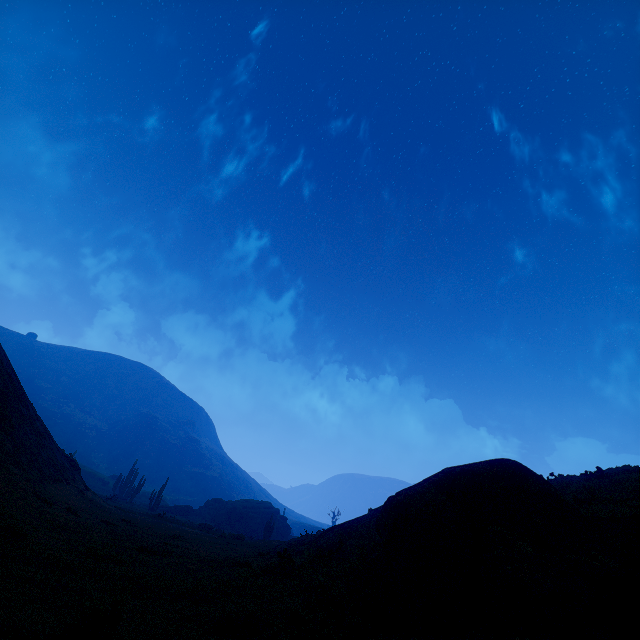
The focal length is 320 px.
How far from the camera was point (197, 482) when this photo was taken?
79.9 metres

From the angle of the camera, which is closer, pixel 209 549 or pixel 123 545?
pixel 123 545

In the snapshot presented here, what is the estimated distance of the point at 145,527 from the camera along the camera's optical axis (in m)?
16.0

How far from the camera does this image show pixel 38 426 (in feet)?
66.0

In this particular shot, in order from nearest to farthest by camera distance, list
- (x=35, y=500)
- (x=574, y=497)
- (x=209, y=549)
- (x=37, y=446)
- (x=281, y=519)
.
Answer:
(x=574, y=497) < (x=35, y=500) < (x=209, y=549) < (x=37, y=446) < (x=281, y=519)

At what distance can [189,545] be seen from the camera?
13.6 meters

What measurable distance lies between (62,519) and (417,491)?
421 inches

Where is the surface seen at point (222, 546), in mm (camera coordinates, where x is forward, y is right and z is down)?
(16859, -5137, 11933)

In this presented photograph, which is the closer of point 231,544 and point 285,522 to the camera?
point 231,544

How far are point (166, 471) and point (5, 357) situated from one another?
7327 cm

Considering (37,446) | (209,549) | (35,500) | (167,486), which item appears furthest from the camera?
(167,486)

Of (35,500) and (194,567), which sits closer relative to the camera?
(194,567)

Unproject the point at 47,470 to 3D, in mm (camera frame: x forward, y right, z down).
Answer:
(16750, -14264, 7878)

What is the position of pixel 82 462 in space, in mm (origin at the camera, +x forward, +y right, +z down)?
(70000, -51953, 31172)

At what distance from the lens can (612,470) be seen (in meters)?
13.5

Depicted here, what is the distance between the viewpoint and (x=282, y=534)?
50.9 meters

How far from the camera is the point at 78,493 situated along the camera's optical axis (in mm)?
18641

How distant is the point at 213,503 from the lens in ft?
172

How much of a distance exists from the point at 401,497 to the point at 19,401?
867 inches

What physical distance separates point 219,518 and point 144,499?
73.4 ft

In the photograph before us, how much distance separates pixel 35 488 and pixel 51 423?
283 feet

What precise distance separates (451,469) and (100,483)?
72.2m

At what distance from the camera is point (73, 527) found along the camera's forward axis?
9.27 metres
